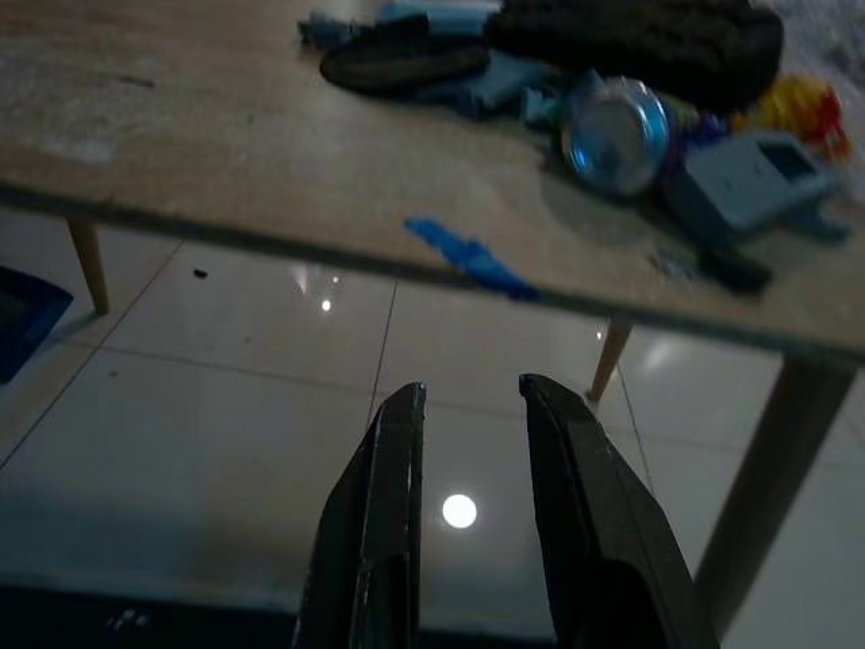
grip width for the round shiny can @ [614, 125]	7 centimeters
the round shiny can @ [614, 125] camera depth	32 centimeters
